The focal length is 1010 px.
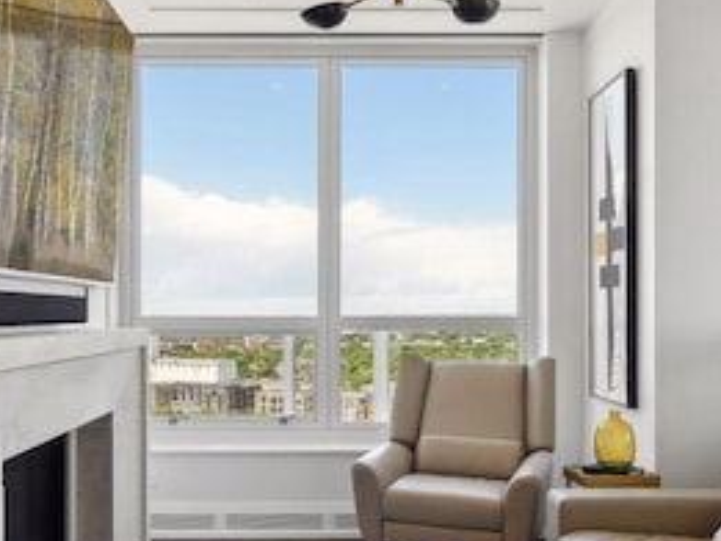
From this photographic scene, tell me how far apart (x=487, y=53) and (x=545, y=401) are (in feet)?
6.60

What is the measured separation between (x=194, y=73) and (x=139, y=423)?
240 cm

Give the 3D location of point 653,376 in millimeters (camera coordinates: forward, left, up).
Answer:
(4080, -1173, -432)

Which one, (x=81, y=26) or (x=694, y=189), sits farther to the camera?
(x=694, y=189)

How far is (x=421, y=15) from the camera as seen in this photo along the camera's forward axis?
515 cm

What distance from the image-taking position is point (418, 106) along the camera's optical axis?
5725 mm

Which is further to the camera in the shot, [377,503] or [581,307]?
[581,307]

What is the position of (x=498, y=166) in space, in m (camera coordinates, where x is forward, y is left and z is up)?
(5.72, -0.77, 0.57)

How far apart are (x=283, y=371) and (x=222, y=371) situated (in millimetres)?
339

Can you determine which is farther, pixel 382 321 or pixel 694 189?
pixel 382 321

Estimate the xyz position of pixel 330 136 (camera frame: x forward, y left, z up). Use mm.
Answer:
(5673, 173, 737)

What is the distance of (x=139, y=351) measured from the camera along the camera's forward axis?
3972 mm

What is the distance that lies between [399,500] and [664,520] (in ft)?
4.20

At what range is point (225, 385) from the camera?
18.4ft

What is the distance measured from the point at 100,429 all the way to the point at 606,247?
8.16ft

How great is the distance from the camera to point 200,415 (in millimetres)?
5567

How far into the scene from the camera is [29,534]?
10.7 feet

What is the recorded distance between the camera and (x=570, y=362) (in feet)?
17.4

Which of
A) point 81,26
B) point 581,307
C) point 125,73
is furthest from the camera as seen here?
point 581,307

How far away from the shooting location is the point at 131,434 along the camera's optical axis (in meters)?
3.91

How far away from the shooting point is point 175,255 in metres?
5.62

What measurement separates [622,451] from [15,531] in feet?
7.60

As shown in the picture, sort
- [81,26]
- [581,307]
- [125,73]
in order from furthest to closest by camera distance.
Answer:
[581,307]
[125,73]
[81,26]
